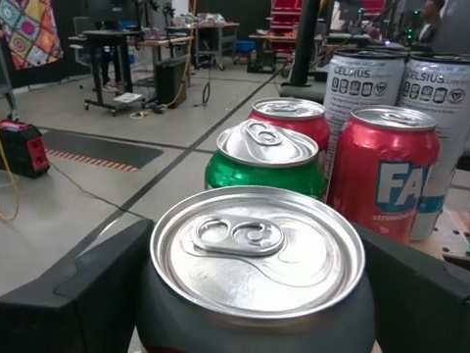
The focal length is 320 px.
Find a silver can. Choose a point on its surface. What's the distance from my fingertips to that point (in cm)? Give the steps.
Where the fingertips would meet: pixel (248, 234), depth ~ 11.0 cm
Silver can: pixel (257, 284), depth ~ 6.8 cm
Ahead = object depth - fingertip depth = 6.8 - 11.0 = -4.2 cm
Right of the fingertips ~ -0.2 cm
Down from the fingertips ~ 0.4 cm
Straight-line distance = sqrt(ahead**2 + right**2 + down**2) = sqrt((-4.2)**2 + (-0.2)**2 + 0.4**2) = 4.2 cm
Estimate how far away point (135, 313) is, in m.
0.083
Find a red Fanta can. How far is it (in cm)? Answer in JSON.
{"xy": [387, 147], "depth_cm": 19.7}
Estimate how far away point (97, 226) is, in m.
1.935
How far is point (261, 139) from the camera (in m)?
0.161
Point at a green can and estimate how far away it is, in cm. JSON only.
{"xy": [265, 156], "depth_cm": 15.1}
